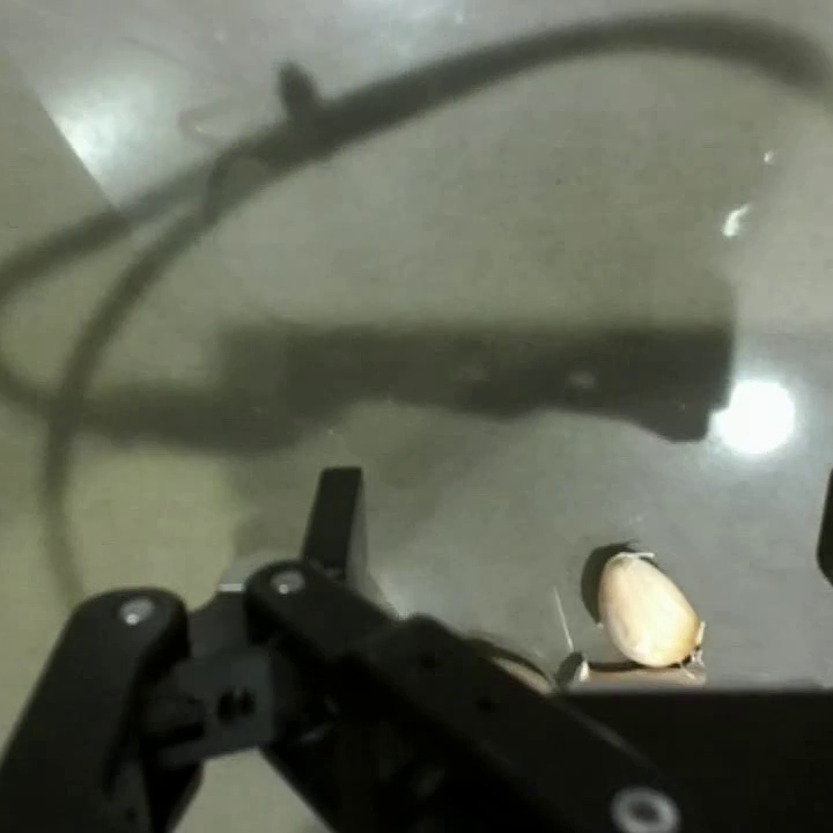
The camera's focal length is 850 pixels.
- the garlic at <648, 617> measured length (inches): 1.2
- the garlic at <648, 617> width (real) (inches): 0.8
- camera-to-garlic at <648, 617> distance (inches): 7.9
